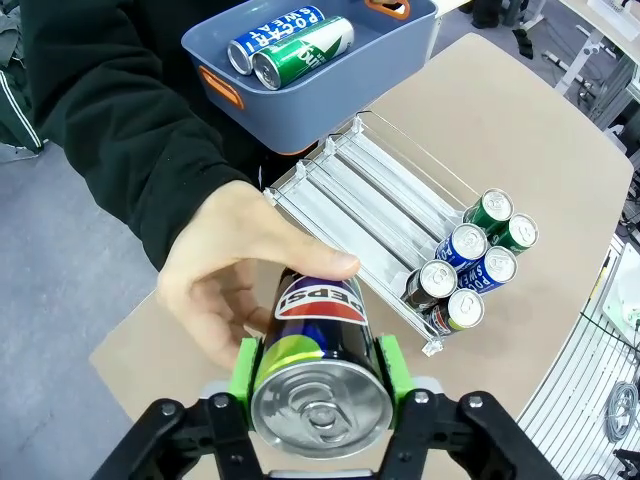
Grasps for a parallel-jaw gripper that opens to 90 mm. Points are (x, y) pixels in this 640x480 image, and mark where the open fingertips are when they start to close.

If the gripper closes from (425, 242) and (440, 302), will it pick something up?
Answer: No

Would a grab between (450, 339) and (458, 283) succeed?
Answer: Yes

